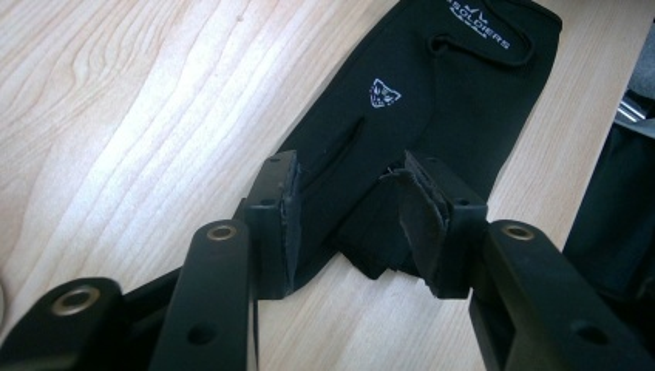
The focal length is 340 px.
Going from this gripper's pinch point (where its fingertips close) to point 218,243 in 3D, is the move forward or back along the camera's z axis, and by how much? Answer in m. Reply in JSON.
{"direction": "back", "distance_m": 0.035}

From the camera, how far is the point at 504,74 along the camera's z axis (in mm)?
206

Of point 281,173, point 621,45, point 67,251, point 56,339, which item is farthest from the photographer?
point 621,45

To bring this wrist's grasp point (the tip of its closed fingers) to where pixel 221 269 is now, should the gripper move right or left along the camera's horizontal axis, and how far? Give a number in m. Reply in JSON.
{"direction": "left", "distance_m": 0.025}

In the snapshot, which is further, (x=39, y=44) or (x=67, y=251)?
(x=39, y=44)

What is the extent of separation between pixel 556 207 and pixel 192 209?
20.7 centimetres

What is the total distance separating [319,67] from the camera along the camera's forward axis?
0.200 m

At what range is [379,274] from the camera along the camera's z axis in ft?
0.555

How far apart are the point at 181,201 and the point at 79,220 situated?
47 millimetres

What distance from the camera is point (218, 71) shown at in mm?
190

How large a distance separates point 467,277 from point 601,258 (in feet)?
0.608

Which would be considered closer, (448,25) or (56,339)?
(56,339)

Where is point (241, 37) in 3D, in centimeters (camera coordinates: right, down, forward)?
(-5.1, -8.7, 19.7)

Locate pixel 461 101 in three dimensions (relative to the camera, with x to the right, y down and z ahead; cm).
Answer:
(7.9, -5.0, 19.8)

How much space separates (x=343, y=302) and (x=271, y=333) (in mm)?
38

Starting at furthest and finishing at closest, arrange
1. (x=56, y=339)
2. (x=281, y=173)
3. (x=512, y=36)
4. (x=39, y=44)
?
(x=512, y=36)
(x=39, y=44)
(x=281, y=173)
(x=56, y=339)

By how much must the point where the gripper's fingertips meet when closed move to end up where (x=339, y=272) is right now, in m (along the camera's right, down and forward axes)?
(0.001, 0.049, 0.063)

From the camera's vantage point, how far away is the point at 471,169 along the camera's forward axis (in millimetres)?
191

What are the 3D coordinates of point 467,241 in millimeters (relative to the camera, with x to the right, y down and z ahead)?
(34, 14, 82)

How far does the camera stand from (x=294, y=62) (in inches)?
7.80

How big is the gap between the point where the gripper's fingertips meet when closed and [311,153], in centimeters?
7.1

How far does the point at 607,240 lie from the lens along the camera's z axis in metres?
0.212

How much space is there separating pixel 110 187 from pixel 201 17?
110 millimetres

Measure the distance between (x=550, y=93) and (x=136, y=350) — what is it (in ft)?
0.852

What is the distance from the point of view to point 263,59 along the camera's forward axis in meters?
0.196

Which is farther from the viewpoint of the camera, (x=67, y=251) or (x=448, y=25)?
(x=448, y=25)

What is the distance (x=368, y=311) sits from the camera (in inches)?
6.60
